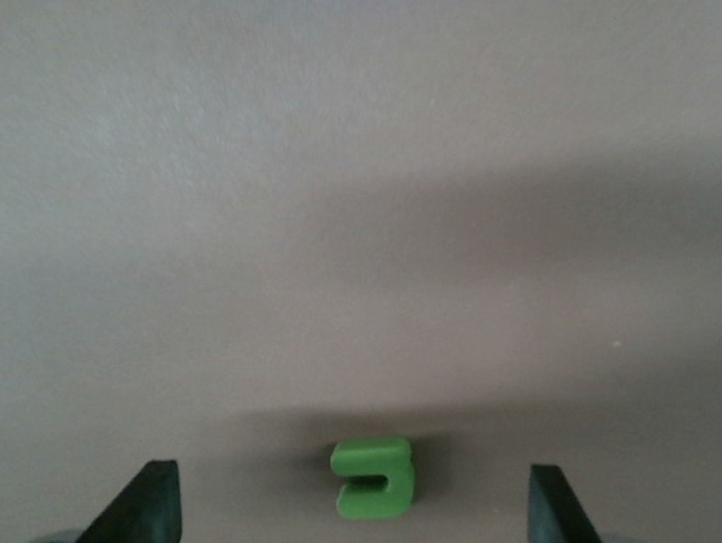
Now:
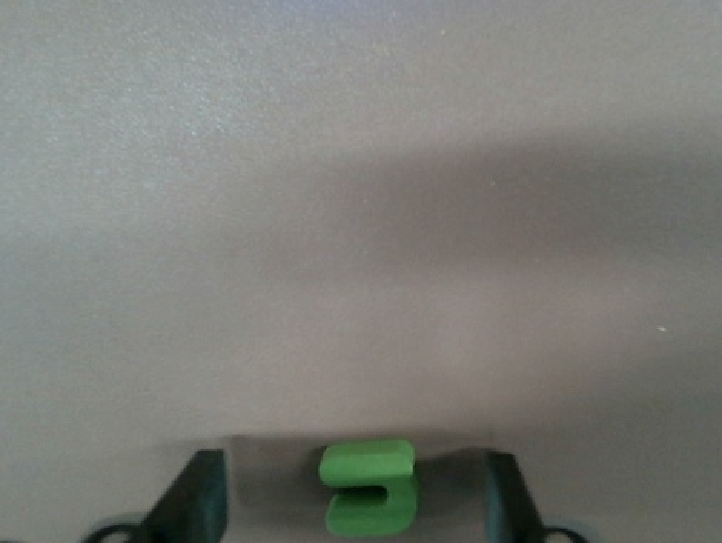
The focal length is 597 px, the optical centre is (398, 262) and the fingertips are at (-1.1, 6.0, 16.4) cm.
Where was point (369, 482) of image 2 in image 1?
[373, 472]
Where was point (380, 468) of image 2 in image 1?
[383, 461]
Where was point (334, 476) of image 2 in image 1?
[343, 467]
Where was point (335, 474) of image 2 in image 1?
[344, 466]
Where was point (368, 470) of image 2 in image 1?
[373, 463]
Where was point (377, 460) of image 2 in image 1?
[380, 454]
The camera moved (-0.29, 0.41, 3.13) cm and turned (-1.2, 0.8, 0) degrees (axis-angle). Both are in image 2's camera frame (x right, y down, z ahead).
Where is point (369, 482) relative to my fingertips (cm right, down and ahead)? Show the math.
In image 1: (373, 472)
Lens distortion: small
With the camera's turn undone = (373, 472) rotated by (1.2, -0.8, 0) degrees = (365, 458)
Shift in y = 458 - 482 = -24 px
Pixels from centre = 458 - 262 = 196 px
Depth = (focal length * move down - pixels from centre * move ahead) / shift = (597 * 0.41 - 196 * 3.13) / (-24) = (244.77 - 613.48) / (-24) = -368.71 / (-24) = 15.4 cm
Right of the camera = (x - centre x) * depth / focal length = (369 - 398) * 15.4 / 597 = -0.7 cm
Down from the camera = (y - centre y) * depth / focal length = (482 - 262) * 15.4 / 597 = 5.7 cm
From the fingertips = (right, down, depth) - fingertips = (-0.7, 5.7, 15.4) - (-1.1, 6.0, 16.4) = (0.4, -0.3, -1.0) cm
Would closing now pinch that exact spot? yes
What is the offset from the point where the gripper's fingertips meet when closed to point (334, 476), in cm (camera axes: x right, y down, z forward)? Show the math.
In image 1: (343, 467)
Lens distortion: small
With the camera's turn undone = (343, 467) rotated by (1.2, -0.8, 0) degrees = (335, 453)
Shift in y = 453 - 476 = -23 px
Pixels from centre = 453 - 262 = 191 px
Depth = (focal length * move down - pixels from centre * move ahead) / shift = (597 * 0.41 - 191 * 3.13) / (-23) = (244.77 - 597.83) / (-23) = -353.06 / (-23) = 15.4 cm
Right of the camera = (x - centre x) * depth / focal length = (334 - 398) * 15.4 / 597 = -1.7 cm
Down from the camera = (y - centre y) * depth / focal length = (476 - 262) * 15.4 / 597 = 5.5 cm
From the fingertips = (right, down, depth) - fingertips = (-1.7, 5.5, 15.4) - (-1.1, 6.0, 16.4) = (-0.6, -0.5, -1.0) cm
Would closing now pinch that exact spot? yes
